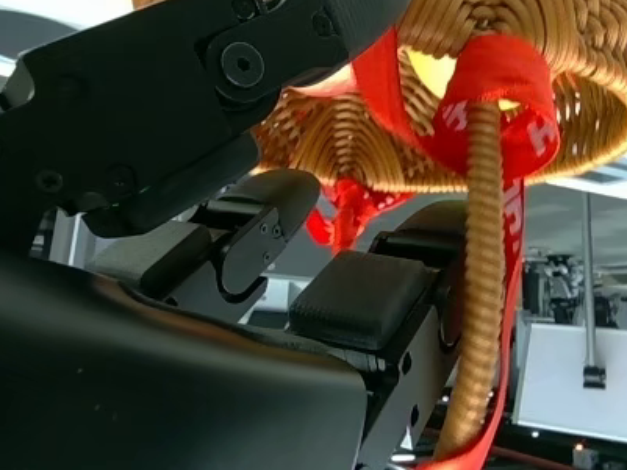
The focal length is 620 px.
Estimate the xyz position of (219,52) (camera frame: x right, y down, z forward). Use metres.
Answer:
(-0.013, -0.026, 0.086)

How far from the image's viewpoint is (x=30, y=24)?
0.322 metres

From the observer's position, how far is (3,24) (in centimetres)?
32.4

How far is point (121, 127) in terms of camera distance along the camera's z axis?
0.262ft

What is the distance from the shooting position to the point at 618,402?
144.2 cm

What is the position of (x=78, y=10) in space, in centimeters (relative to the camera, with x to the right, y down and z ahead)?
(-11.4, -11.0, 30.1)

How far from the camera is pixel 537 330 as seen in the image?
5.333 feet

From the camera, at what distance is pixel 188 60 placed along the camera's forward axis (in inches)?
3.30

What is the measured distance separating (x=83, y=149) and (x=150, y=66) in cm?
1.4

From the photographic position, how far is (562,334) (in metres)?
1.583

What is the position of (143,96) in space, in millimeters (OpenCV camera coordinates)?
(-22, -18, 81)

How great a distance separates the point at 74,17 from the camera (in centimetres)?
30.9

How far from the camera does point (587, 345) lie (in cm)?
153.3
